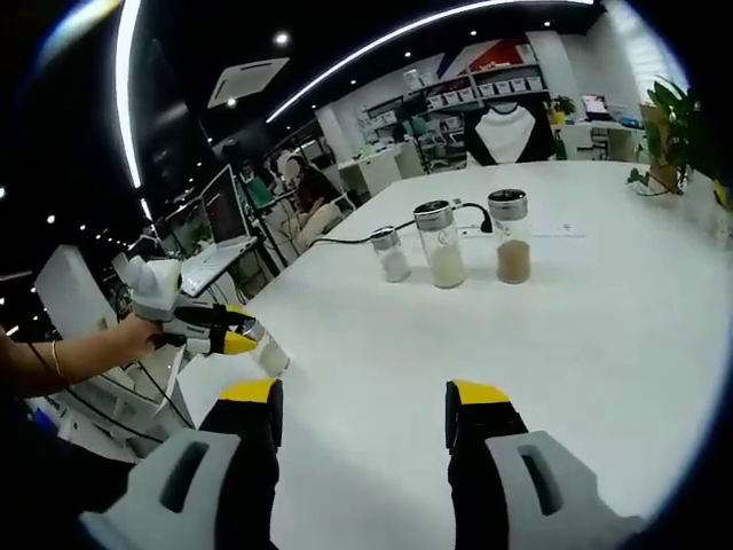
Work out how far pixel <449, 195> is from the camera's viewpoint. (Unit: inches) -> 26.8 in
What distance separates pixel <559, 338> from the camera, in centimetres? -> 19.4 cm
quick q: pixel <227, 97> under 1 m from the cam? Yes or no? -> No
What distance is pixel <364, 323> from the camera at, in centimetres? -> 35.8 cm
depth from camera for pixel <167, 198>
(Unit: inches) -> 137.9 in
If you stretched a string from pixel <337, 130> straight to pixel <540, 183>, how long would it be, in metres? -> 5.732 m
